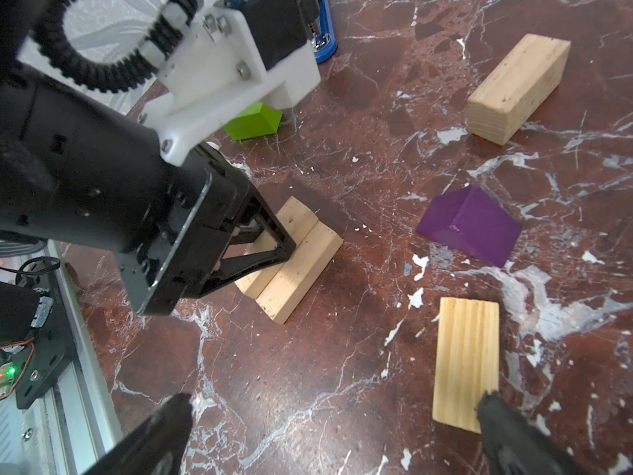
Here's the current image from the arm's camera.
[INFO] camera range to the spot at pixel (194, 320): 10.3 in
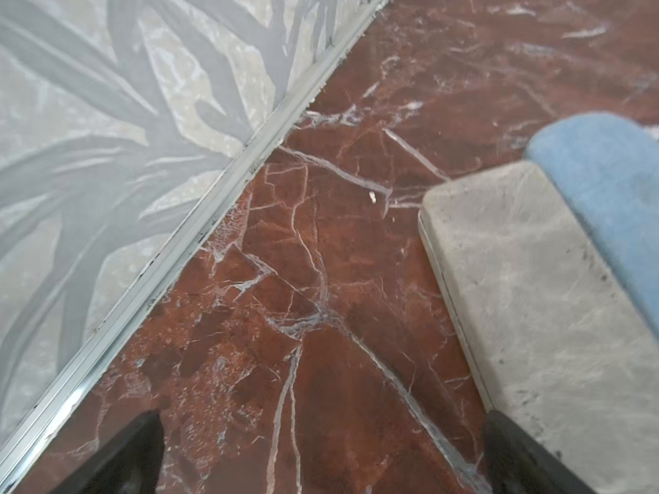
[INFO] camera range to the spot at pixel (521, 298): 5.8 in
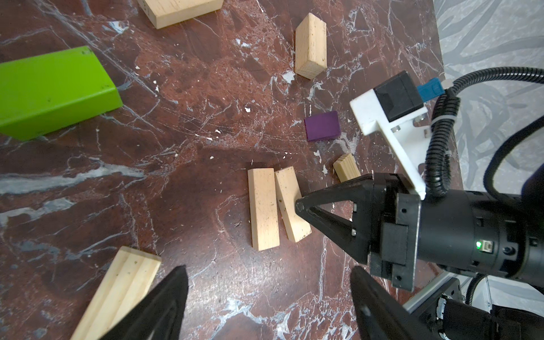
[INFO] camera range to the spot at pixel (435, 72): 19.8 in
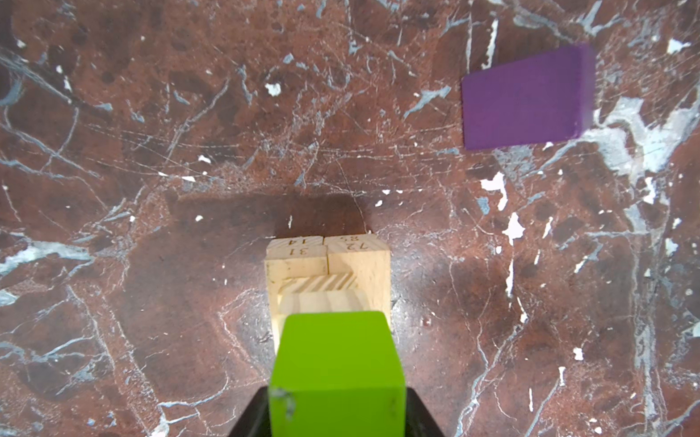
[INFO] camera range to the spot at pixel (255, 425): 2.8 in
